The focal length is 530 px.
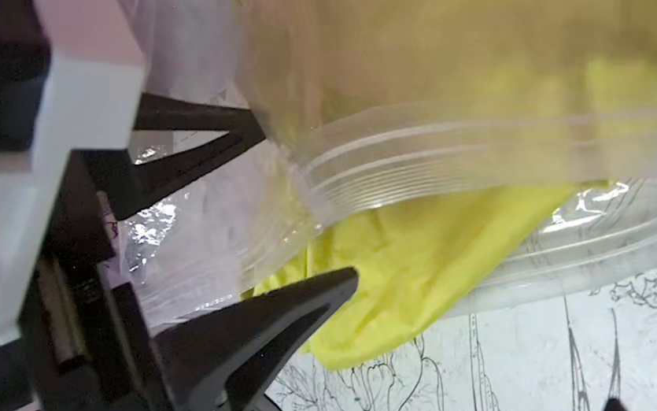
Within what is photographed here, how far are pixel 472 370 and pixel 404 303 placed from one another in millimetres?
50

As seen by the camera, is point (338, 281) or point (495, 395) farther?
point (495, 395)

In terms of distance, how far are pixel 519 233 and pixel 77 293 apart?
0.524 ft

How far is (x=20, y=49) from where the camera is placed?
0.432ft

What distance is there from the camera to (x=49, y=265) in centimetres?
19.6

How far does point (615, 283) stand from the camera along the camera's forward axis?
0.659 ft

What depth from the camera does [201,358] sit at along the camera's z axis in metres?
0.181

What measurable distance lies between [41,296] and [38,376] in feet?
0.083

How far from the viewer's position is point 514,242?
0.214 metres

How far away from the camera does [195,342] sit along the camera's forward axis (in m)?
0.182

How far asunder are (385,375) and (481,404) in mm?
77

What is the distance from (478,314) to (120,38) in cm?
19.8

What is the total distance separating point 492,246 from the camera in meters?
0.218

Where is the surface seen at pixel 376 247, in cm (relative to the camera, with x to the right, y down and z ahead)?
(2.8, 2.0, 28.4)

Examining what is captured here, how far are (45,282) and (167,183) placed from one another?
0.087m

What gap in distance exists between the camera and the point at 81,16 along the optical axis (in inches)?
5.67

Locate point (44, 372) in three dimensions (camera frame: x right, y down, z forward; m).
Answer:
(-0.075, 0.042, 0.173)

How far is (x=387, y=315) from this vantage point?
275 mm

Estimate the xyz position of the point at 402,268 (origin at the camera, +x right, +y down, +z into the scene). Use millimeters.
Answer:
(40, 29, 270)
